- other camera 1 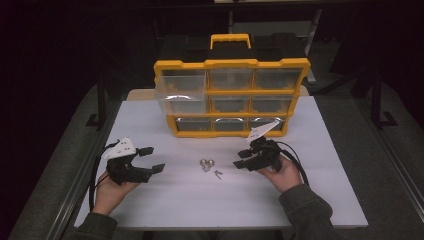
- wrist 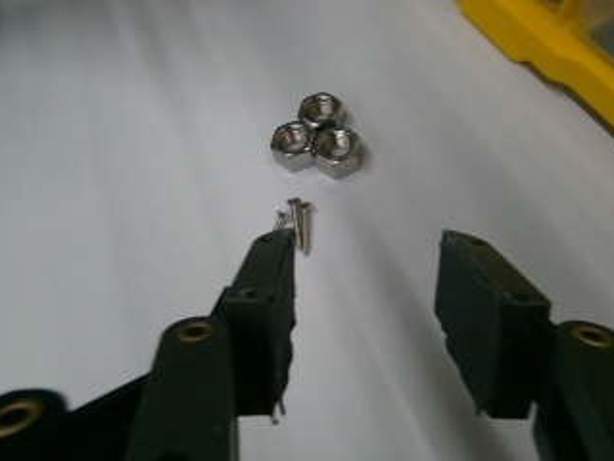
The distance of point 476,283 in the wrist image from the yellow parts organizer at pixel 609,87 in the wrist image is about 0.146 m.
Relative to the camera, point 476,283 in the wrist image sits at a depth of 0.079 m.
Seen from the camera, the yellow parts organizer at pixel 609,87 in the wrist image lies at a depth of 0.167 m.
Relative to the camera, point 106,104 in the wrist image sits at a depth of 0.258 m.
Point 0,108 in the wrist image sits 0.274 m from the camera.
